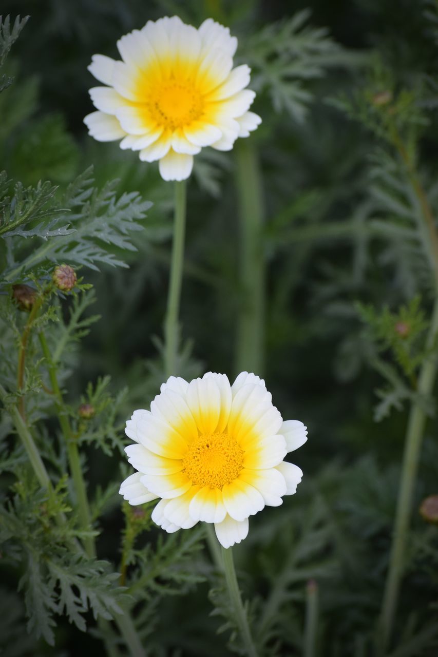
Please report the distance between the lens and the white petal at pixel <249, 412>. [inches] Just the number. 12.7
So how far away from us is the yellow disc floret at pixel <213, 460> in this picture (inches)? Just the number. 12.8
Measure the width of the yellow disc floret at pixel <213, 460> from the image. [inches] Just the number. 0.8
